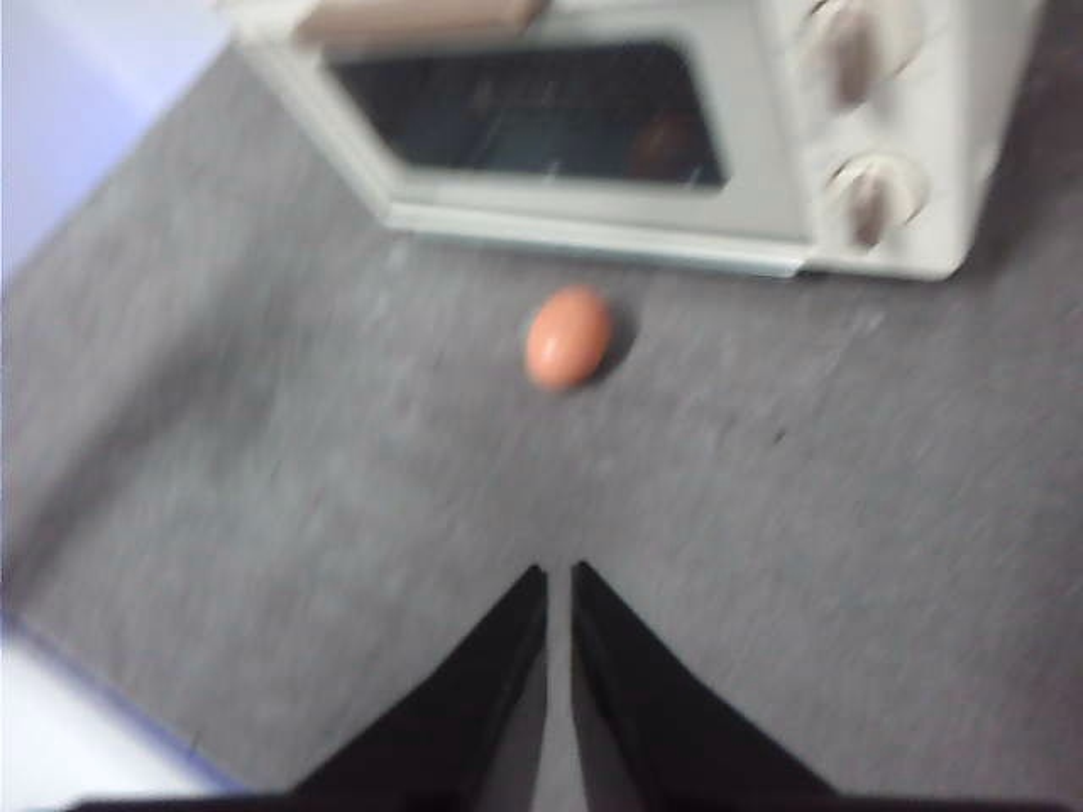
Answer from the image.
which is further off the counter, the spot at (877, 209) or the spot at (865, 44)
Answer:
It's the spot at (865, 44).
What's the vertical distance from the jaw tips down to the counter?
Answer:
I'd estimate 0.212 m.
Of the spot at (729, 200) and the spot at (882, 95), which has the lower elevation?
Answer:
The spot at (729, 200) is lower.
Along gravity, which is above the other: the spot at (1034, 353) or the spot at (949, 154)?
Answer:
It's the spot at (949, 154).
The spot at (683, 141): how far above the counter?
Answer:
It's 0.096 m up.
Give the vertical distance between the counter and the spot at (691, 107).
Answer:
Its height is 0.115 m.
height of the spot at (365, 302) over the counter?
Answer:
Its height is 0.000 m.
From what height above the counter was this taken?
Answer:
The camera is at 0.323 m.
